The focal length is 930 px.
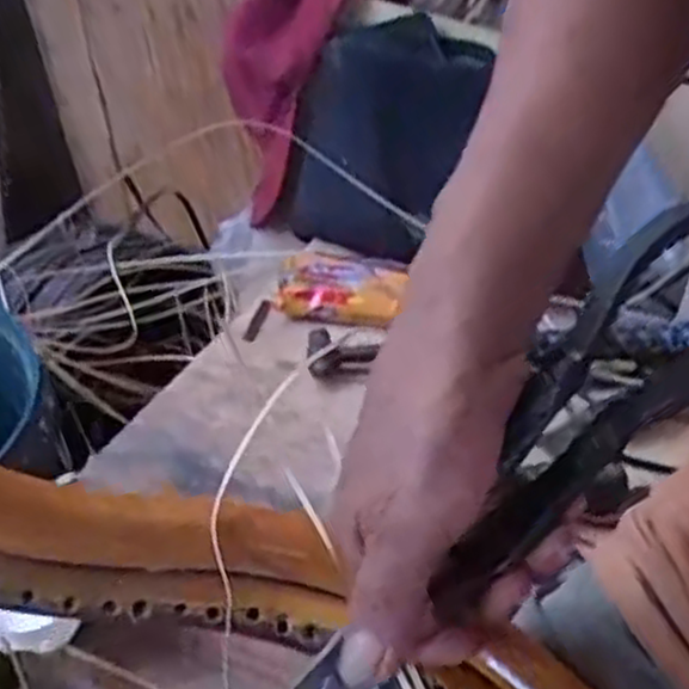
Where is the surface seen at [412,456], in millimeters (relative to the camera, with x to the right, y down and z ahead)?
(21, 34, 278)

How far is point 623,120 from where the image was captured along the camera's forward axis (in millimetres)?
341

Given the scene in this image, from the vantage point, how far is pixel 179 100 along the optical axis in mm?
1216

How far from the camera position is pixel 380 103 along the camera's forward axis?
781 mm

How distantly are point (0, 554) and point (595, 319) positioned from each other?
213mm

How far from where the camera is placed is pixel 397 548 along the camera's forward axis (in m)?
0.280

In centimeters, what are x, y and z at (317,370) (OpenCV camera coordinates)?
(-1.9, 1.8, 63.3)

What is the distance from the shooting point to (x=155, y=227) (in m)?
0.941

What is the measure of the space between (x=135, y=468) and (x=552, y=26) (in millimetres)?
359

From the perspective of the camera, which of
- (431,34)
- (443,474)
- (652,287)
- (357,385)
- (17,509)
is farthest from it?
(431,34)

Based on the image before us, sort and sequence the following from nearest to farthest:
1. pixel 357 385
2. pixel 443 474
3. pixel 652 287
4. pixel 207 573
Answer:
pixel 443 474 < pixel 207 573 < pixel 357 385 < pixel 652 287

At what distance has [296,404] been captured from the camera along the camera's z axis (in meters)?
0.626

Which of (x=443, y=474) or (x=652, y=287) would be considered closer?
(x=443, y=474)

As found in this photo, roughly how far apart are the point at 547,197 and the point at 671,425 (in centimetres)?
36.1

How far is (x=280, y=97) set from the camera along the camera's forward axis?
2.923 feet

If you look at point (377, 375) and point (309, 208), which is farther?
point (309, 208)

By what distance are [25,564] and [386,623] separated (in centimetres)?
12.7

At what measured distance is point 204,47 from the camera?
47.47 inches

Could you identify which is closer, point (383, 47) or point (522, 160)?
point (522, 160)

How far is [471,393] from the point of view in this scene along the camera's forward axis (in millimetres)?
285

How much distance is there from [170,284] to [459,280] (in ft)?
1.759

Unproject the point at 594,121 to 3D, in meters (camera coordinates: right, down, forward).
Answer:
(0.089, -0.080, 0.333)

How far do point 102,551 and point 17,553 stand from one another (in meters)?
0.028
